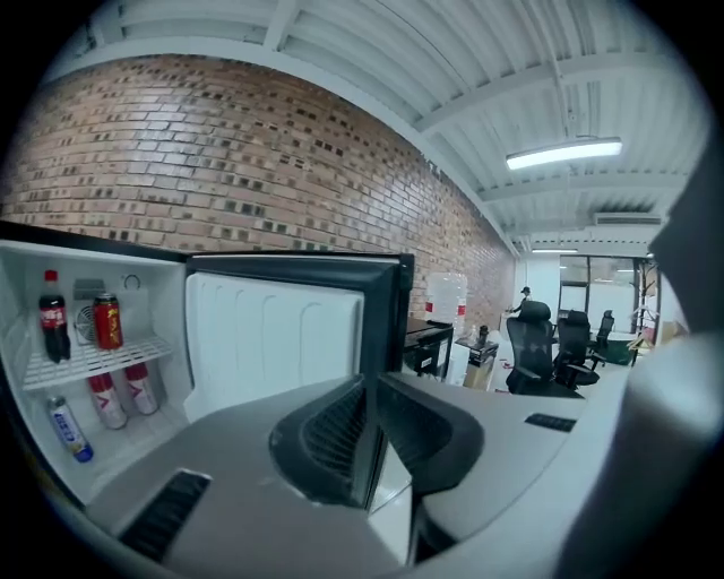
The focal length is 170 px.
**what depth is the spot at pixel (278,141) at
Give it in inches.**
26.4 in

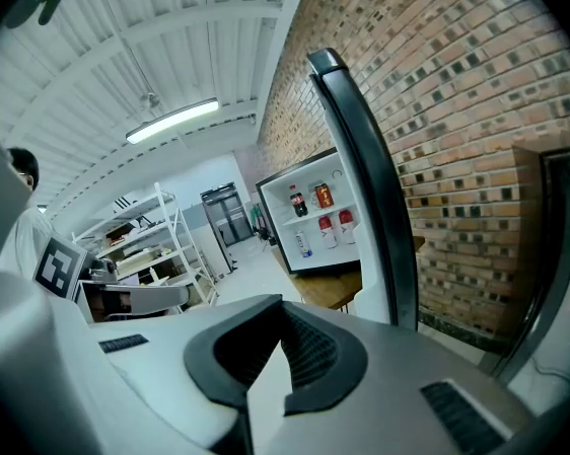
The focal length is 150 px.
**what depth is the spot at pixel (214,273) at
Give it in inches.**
131.2 in

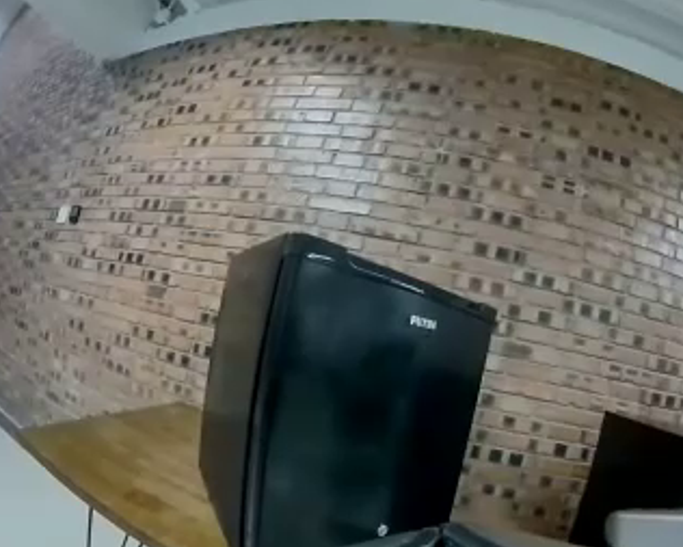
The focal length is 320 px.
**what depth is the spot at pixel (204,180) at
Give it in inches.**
56.7 in

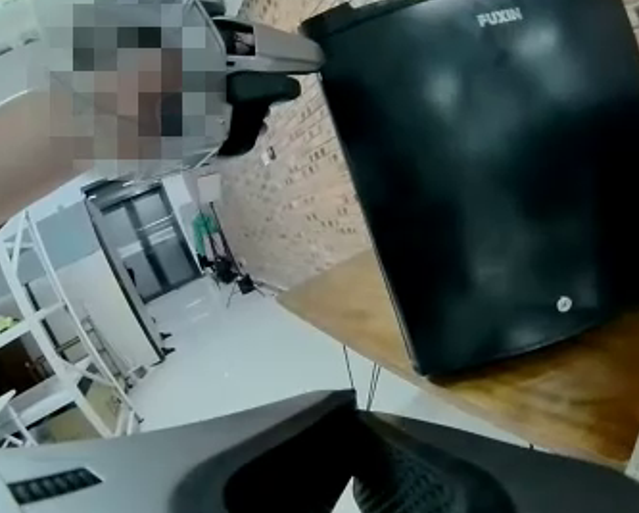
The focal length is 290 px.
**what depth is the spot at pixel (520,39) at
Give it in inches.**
8.5 in

